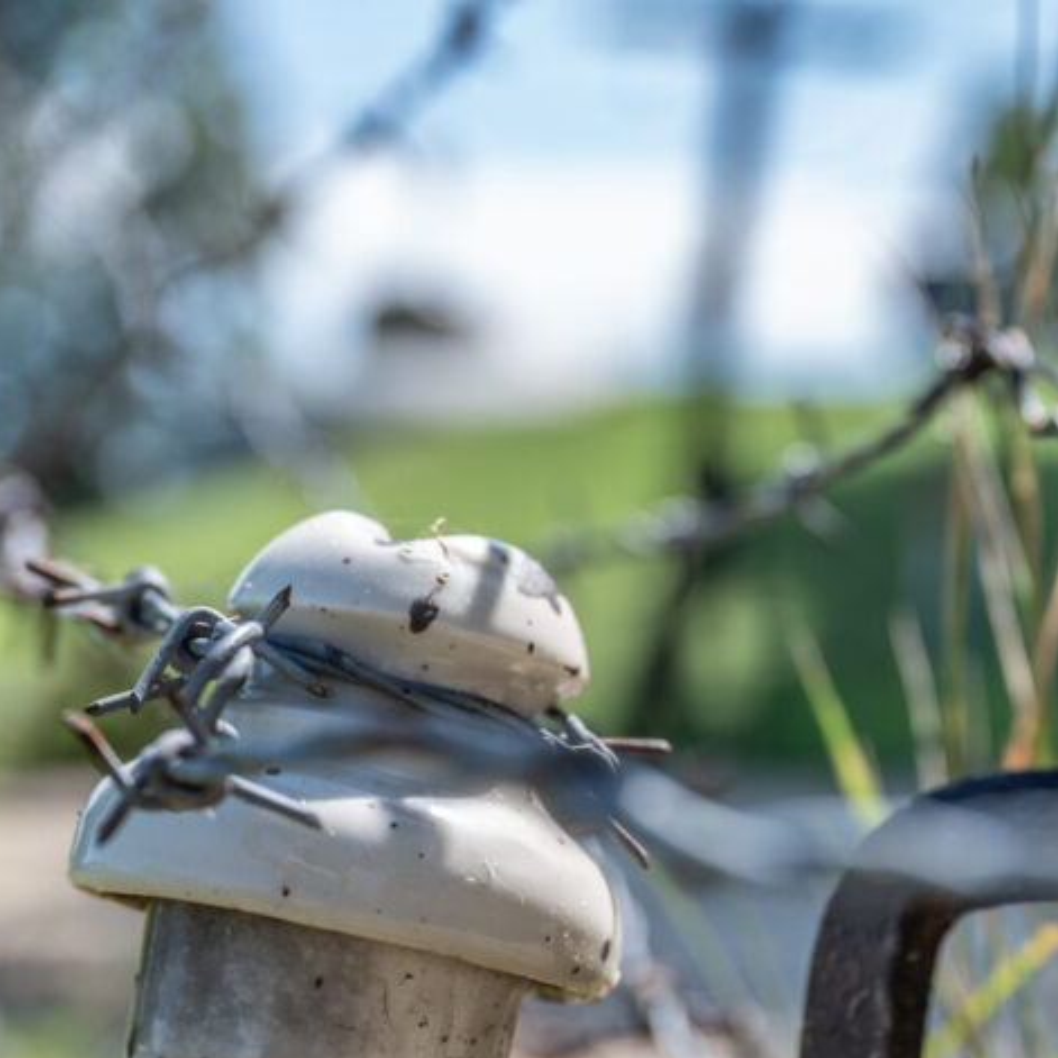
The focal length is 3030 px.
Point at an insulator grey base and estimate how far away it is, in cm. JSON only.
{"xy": [322, 1025], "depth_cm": 41.4}
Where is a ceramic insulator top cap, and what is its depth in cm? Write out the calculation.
Pixel: (425, 607)
Edge pixels: (252, 555), (589, 657)
Apparent size = sqrt((589 - 252)**2 + (657 - 555)**2) = 352 px
Physical size ~ 4.9 cm
Depth = focal length * physical size / apparent size = 3030 * 4.9 / 352 = 42.2 cm
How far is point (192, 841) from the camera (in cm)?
40.0
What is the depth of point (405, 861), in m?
0.401
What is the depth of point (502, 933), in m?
0.410
